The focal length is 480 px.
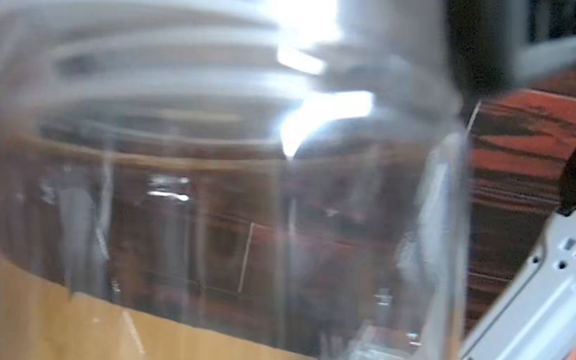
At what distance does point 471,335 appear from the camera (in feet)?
1.288

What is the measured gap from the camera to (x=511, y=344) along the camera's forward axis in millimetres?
369

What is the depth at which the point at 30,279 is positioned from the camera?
0.117 meters

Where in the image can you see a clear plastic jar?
(227, 279)

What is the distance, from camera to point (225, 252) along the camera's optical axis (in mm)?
110

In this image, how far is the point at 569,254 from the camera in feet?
1.204

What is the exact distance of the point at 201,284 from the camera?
0.356 ft

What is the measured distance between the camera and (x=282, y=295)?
0.382 feet

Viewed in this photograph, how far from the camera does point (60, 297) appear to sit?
0.113 m

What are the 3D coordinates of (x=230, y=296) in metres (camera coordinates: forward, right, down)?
(0.110, -0.014, 0.026)
